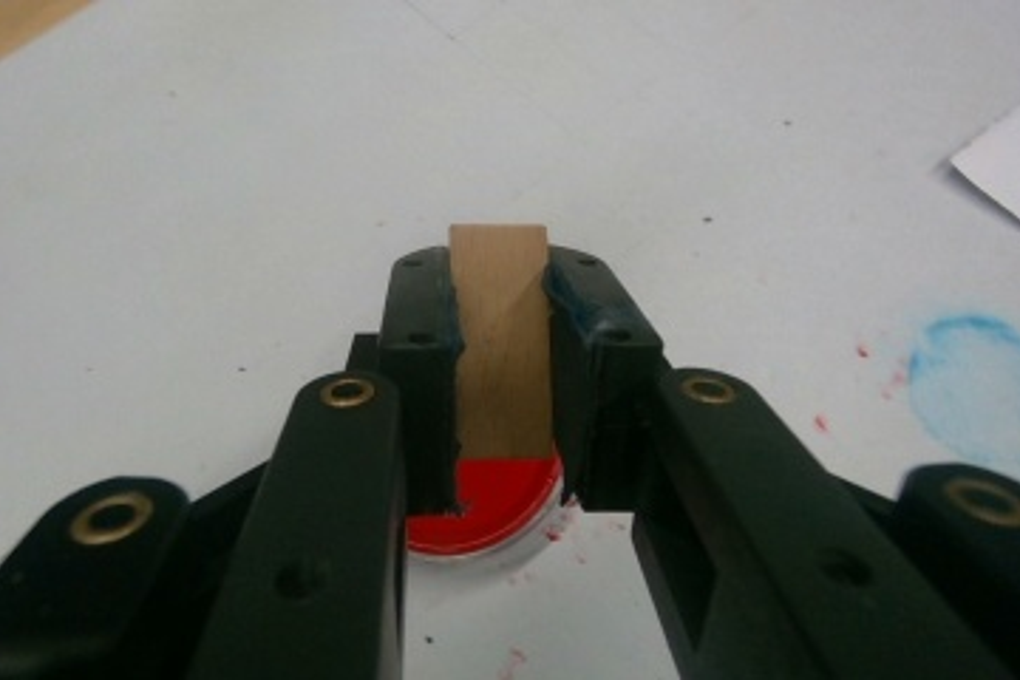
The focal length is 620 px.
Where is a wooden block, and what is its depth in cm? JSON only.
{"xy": [497, 253], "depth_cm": 10.4}
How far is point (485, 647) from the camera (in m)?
0.18
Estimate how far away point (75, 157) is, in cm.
27.3
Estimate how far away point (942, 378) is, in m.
0.20
